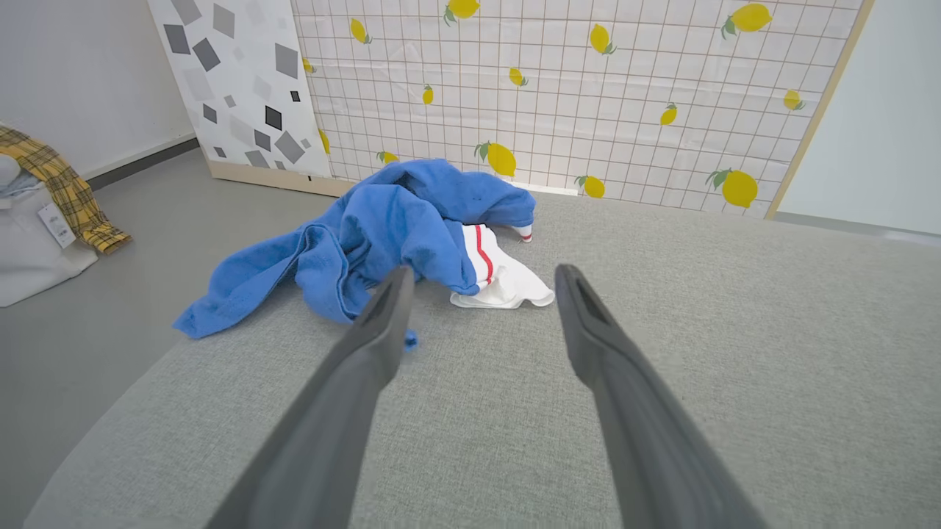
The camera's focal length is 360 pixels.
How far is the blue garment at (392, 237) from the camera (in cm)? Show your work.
Physical size ~ 29.2 cm
Edges: (211, 278), (534, 206)
Apparent size = sqrt((534 - 211)**2 + (278 - 206)**2) = 331 px
Distance from the camera = focal length * physical size / apparent size = 360 * 29.2 / 331 = 31.8 cm
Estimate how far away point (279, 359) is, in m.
0.266
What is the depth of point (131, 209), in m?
1.240
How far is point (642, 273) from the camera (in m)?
0.323
